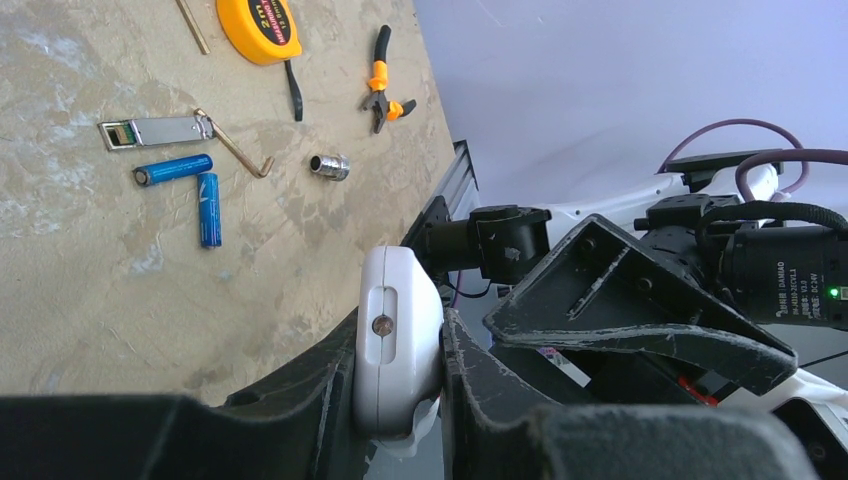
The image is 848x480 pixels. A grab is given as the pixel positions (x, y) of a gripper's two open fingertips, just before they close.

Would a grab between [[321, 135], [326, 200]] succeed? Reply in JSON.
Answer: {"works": true}

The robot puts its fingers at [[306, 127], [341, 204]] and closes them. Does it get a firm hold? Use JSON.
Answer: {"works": true}

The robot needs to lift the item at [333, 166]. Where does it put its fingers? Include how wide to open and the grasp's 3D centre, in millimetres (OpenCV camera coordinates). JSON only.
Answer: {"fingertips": [[323, 143], [323, 189]], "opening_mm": 40, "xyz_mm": [-89, -64, 357]}

